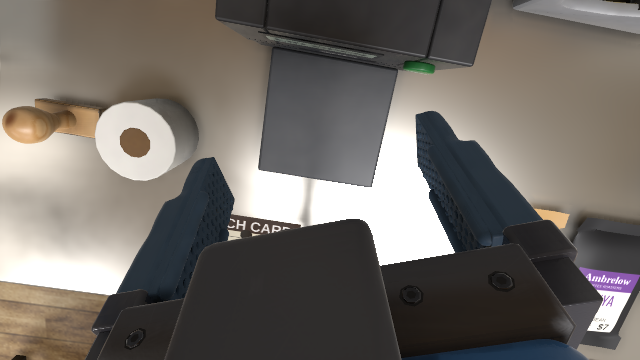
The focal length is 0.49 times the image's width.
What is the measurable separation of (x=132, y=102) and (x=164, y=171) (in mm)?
63

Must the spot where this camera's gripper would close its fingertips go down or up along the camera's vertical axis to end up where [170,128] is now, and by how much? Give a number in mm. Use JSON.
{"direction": "up", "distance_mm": 35}

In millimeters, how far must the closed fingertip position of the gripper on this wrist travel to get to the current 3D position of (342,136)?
167

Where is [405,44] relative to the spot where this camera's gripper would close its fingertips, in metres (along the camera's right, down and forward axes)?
(0.053, -0.072, 0.038)

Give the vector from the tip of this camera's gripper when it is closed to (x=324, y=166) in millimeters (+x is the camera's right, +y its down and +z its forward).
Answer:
(6, -4, 171)

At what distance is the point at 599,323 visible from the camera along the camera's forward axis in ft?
1.31

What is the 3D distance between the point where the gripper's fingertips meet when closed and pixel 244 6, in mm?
106

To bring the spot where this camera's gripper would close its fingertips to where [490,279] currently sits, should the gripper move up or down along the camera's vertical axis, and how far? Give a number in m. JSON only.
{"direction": "down", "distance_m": 0.030}

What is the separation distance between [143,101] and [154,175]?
0.07 metres

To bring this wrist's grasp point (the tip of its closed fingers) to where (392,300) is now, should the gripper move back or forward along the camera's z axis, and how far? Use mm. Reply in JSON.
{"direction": "back", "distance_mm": 92}

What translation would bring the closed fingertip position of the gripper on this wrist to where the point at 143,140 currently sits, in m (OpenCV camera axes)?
(-0.152, -0.024, 0.123)

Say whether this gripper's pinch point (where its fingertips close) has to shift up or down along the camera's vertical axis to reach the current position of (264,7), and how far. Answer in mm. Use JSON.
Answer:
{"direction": "up", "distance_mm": 91}

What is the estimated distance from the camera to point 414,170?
1.160ft

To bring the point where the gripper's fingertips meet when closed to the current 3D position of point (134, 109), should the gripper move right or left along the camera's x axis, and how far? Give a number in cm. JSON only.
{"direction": "left", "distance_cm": 15.6}

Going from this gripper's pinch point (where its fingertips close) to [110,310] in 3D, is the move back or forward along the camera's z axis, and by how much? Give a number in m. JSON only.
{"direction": "back", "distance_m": 0.068}

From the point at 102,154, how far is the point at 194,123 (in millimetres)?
86

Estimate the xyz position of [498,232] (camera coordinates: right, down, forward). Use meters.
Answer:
(0.047, 0.014, 0.086)

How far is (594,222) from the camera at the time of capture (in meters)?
0.36

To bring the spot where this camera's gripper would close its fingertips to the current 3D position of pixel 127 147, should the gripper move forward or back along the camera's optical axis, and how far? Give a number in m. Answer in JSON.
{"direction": "forward", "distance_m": 0.124}

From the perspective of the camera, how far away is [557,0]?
0.866 ft
